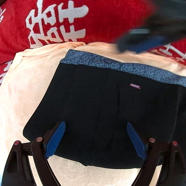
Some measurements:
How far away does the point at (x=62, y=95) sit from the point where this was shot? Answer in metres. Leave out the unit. 0.141
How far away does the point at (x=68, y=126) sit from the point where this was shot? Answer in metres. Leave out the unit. 0.115
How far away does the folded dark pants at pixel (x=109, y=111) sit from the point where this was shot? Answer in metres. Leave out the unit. 0.123
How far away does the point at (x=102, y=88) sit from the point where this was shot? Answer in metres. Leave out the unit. 0.143
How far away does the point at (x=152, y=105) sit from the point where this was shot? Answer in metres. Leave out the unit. 0.123
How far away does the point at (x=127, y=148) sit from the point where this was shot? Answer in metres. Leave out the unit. 0.095
